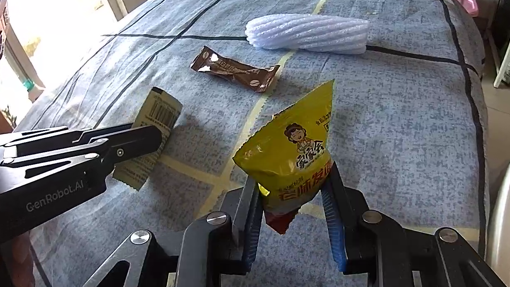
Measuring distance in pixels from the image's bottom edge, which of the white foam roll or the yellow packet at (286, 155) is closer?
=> the yellow packet
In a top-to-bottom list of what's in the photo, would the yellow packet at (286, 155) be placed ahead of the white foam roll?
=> no
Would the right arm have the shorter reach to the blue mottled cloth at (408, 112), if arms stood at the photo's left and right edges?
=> yes
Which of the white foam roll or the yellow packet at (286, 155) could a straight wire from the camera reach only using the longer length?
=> the white foam roll
